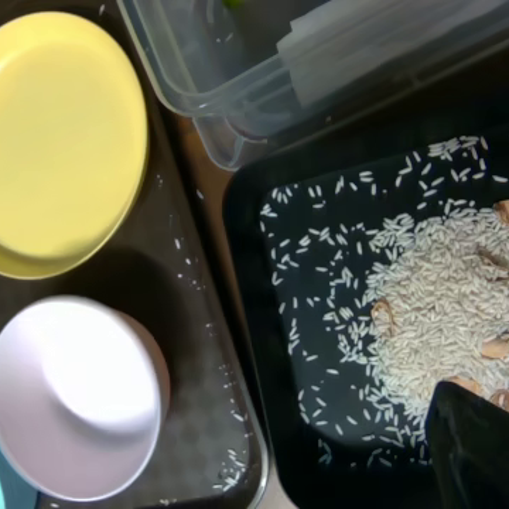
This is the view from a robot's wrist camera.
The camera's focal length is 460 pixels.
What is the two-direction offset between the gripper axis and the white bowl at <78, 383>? 8.2 cm left, then 14.3 cm down
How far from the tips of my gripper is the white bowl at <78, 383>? about 24.2 cm
